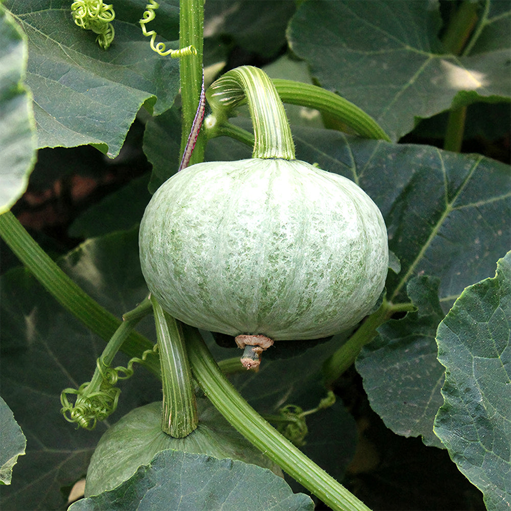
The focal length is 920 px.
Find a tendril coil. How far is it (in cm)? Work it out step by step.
Position in the image: (100, 395)
Edges: (67, 421), (156, 344)
Apparent size = sqrt((156 - 67)^2 + (421 - 344)^2) = 118 px
Actual size ≈ 8.7 cm
Distance from the camera = focal length * actual size / apparent size = 920 * 8.7 / 118 = 67.8 cm
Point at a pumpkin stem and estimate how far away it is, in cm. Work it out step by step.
Position in the image: (174, 376)
Edges: (153, 295), (183, 437)
Apparent size = sqrt((183 - 153)^2 + (437 - 295)^2) = 145 px
Actual size ≈ 10.5 cm
Distance from the camera = focal length * actual size / apparent size = 920 * 10.5 / 145 = 66.6 cm
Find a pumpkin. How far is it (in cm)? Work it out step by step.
Position in the image: (263, 250)
Edges: (139, 237), (386, 262)
Apparent size = sqrt((386 - 139)^2 + (262 - 237)^2) = 248 px
Actual size ≈ 16.3 cm
Distance from the camera = focal length * actual size / apparent size = 920 * 16.3 / 248 = 60.5 cm
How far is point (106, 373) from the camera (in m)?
0.68
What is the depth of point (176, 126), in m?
0.81
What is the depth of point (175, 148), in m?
0.80
